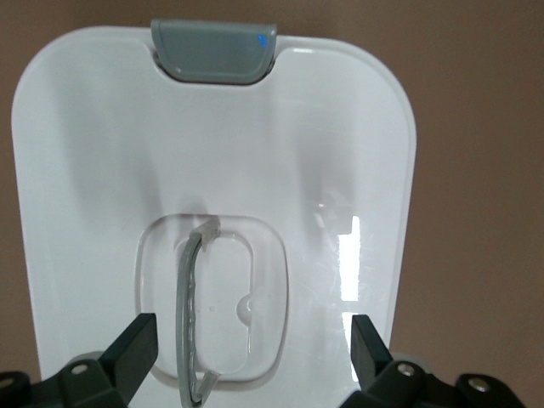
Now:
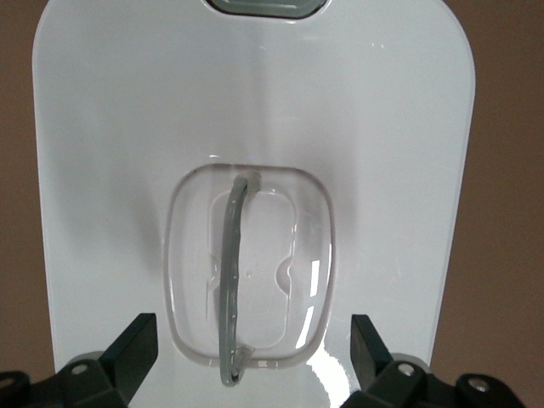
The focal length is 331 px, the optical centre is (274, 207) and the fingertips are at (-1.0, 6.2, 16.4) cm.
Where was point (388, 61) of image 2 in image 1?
[332, 120]
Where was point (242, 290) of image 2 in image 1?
[206, 324]
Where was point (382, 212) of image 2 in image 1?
[331, 255]
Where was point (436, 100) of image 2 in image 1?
[379, 153]
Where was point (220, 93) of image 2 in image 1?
[180, 152]
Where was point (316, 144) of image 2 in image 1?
[269, 195]
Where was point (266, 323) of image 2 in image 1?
[229, 351]
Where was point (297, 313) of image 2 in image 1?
[257, 342]
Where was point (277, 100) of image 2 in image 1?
[232, 157]
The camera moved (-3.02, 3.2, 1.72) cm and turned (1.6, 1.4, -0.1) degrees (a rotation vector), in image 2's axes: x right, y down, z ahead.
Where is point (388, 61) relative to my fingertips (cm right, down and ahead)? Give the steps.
In image 1: (332, 120)
Lens distortion: small
Without the rotation = (332, 120) rotated by (-1.6, -1.4, 0.1) degrees = (323, 130)
Shift in y = 130 − 61 = 69 px
Pixels from centre = 130 − 207 = -77 px
Depth = (focal length × move down − pixels from centre × move ahead) / shift = (331 × 3.2 − (-77) × 1.72) / 69 = (1059.2 − (-132.44)) / 69 = 1191.64 / 69 = 17.3 cm
Right of the camera = (x − centre x) × depth / focal length = (388 − 274) × 17.3 / 331 = 6.0 cm
Down from the camera = (y − centre y) × depth / focal length = (61 − 207) × 17.3 / 331 = -7.6 cm
Offset = (right, down, depth) − fingertips = (6.0, -7.6, 17.3) − (-1.0, 6.2, 16.4) = (7.0, -13.8, 0.9) cm
If I closed now, would that point be between the fingertips? no
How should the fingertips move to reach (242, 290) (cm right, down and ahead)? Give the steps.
In image 1: (206, 324)
Lens distortion: small
Without the rotation = (206, 324) rotated by (-1.6, -1.4, 0.1) degrees = (197, 335)
Shift in x = 197 − 242 = -45 px
Pixels from centre = 197 − 274 = -77 px
Depth = (focal length × move right − pixels from centre × move ahead) / shift = (331 × (-3.02) − (-77) × 1.72) / (-45) = (-999.62 − (-132.44)) / (-45) = -867.18 / (-45) = 19.3 cm
Right of the camera = (x − centre x) × depth / focal length = (242 − 274) × 19.3 / 331 = -1.9 cm
Down from the camera = (y − centre y) × depth / focal length = (290 − 207) × 19.3 / 331 = 4.8 cm
Offset = (right, down, depth) − fingertips = (-1.9, 4.8, 19.3) − (-1.0, 6.2, 16.4) = (-0.9, -1.4, 2.9) cm
If I closed now, would that point be between the fingertips? no
